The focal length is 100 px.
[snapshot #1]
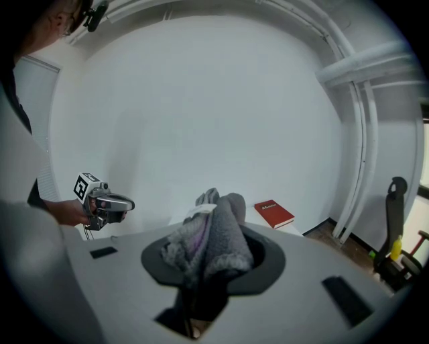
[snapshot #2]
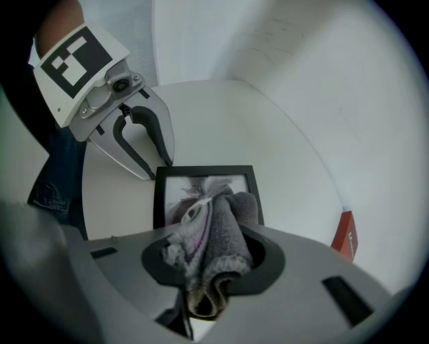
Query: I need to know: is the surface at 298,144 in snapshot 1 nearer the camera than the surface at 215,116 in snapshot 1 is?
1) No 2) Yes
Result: 1
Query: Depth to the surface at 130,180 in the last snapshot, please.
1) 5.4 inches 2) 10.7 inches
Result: 1
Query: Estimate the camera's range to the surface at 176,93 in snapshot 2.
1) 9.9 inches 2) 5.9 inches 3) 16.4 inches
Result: 1
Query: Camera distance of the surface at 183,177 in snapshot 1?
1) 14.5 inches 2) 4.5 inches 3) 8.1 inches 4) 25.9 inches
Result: 4
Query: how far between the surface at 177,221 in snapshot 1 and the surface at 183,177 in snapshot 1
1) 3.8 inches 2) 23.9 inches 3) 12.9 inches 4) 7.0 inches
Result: 3
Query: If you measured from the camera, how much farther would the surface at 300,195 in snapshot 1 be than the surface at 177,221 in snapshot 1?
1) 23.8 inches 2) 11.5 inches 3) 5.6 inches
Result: 3
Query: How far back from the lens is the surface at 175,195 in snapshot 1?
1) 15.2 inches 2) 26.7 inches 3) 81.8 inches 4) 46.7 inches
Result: 2
